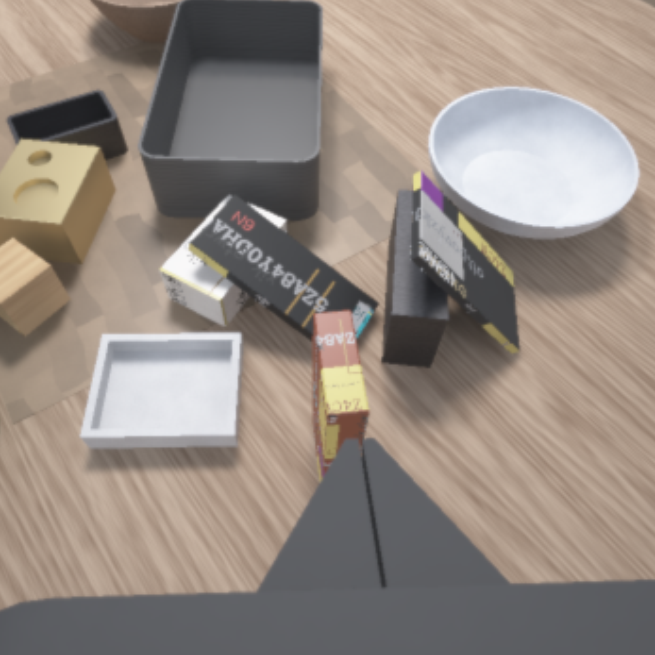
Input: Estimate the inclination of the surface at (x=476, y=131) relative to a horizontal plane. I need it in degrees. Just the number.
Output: 40
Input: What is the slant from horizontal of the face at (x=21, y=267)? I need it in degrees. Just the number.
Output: 0
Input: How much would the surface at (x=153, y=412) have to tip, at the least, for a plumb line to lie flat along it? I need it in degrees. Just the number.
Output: 90
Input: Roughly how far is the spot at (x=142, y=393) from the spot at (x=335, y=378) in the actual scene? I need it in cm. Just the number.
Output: 15.7
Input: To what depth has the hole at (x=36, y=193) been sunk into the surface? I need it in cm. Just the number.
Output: 0.5
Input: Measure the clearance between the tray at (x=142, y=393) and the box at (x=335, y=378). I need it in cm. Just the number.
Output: 4.2
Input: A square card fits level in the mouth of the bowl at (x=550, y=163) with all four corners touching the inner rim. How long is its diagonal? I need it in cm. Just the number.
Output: 14.0
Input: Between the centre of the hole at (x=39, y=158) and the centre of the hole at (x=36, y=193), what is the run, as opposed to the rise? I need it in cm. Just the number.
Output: 3.4
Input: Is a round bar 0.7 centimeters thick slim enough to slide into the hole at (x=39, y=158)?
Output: yes
